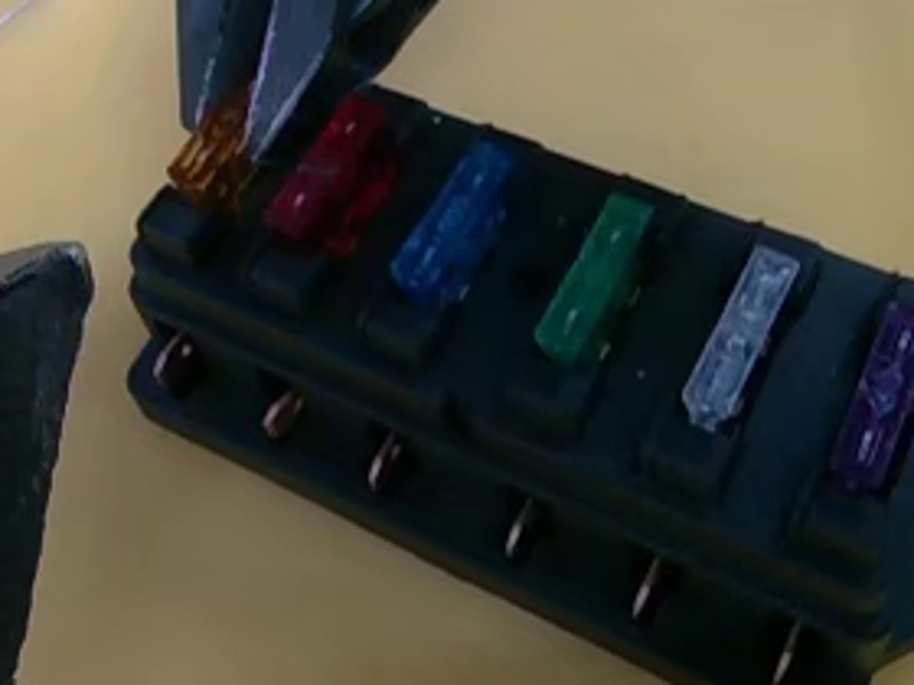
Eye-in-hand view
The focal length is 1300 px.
Euclidean the black fuse box seen at (709, 556)–the red fuse seen at (341, 184) ... 6.1 cm
object length the red fuse seen at (341, 184) ... 2.0 cm
gripper opening for the red fuse seen at (341, 184) ... 1.1 cm
